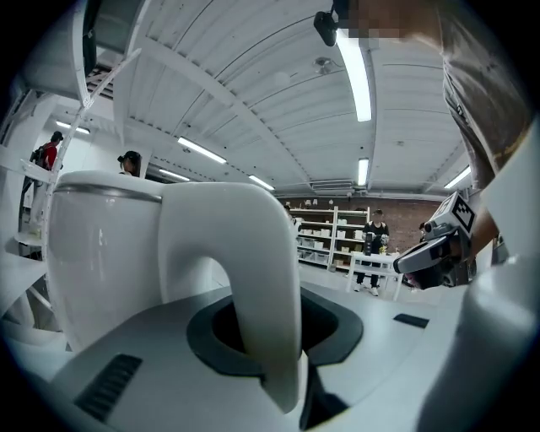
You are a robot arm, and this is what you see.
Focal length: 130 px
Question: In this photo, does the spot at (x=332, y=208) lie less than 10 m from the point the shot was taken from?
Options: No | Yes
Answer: Yes

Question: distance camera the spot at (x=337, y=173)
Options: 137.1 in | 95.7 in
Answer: 137.1 in

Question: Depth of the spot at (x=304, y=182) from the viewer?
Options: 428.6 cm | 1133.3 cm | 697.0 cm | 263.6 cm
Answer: 428.6 cm

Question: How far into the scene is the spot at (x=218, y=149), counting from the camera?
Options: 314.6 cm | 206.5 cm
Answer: 314.6 cm

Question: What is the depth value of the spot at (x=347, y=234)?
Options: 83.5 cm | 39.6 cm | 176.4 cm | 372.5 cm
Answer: 372.5 cm

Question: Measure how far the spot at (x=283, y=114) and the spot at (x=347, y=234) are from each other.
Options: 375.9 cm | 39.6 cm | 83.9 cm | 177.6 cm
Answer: 375.9 cm

